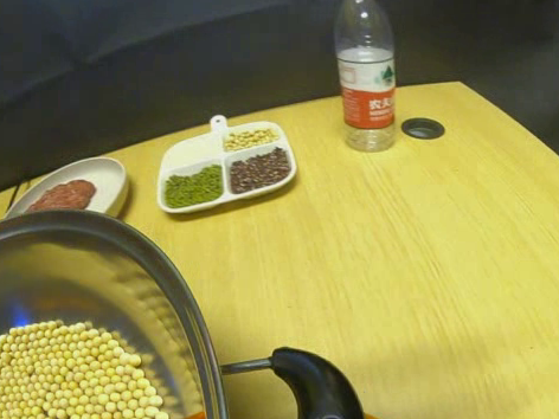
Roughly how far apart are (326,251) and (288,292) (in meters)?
0.056

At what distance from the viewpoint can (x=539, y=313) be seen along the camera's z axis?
0.760ft

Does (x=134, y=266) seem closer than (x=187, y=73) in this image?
Yes

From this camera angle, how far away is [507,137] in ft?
1.378

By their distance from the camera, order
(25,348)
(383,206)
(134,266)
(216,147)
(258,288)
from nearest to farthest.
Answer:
(134,266)
(25,348)
(258,288)
(383,206)
(216,147)

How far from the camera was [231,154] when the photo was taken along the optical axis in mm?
453

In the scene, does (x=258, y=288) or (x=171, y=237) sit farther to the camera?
(x=171, y=237)

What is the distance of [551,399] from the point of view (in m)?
0.176

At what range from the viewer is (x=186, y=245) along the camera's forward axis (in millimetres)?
366

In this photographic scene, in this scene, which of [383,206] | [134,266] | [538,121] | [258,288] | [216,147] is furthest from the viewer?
[538,121]

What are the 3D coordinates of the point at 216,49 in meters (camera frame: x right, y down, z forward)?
(-0.087, -0.261, 0.491)

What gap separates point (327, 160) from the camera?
0.439 meters

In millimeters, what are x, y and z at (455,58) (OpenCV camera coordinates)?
(280, -286, 524)

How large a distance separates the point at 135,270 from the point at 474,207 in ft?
1.014

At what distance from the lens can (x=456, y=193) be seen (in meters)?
0.354

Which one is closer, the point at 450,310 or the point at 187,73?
the point at 450,310

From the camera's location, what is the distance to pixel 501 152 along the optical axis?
39.8 cm

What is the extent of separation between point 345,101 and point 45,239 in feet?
1.120

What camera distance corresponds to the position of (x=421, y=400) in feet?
0.667

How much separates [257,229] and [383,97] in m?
0.210

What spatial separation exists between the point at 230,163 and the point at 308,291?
8.69 inches

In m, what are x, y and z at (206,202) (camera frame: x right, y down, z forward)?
(-0.076, -0.009, 0.395)

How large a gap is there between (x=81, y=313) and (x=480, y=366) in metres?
0.265
